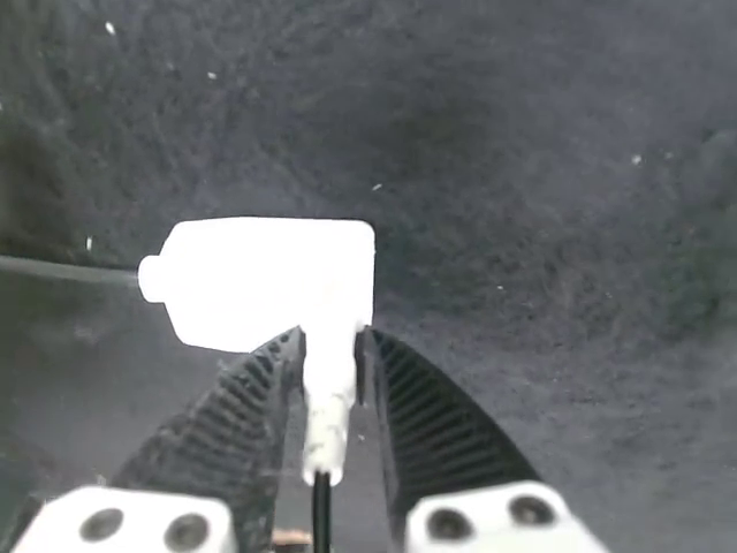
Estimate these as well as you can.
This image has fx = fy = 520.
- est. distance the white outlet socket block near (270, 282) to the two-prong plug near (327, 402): 3 centimeters
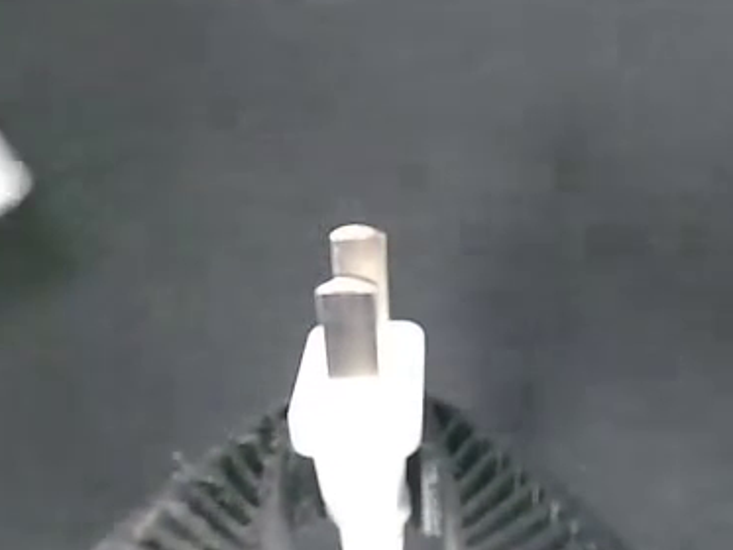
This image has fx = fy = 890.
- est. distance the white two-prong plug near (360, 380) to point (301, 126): 5 centimeters
